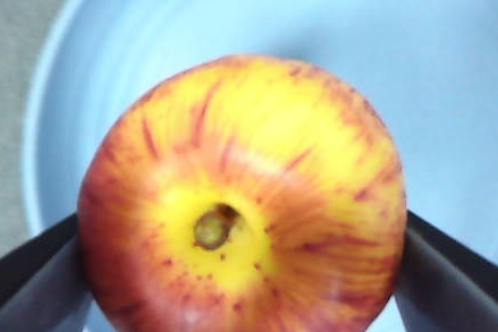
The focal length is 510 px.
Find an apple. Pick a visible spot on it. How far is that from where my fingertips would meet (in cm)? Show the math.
Where the fingertips would meet: at (246, 214), depth ≈ 13.4 cm
Apple: at (242, 213), depth ≈ 9.3 cm
Forward = object depth − fingertip depth = 9.3 − 13.4 = -4.1 cm
Right of the fingertips ≈ -0.1 cm
Down from the fingertips ≈ -0.8 cm
Total distance = √(forward² + right² + down²) = √((-4.1)² + (-0.1)² + (-0.8)²) = 4.2 cm
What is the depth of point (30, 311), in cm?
9.0
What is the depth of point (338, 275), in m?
0.091
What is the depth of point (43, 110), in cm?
18.3
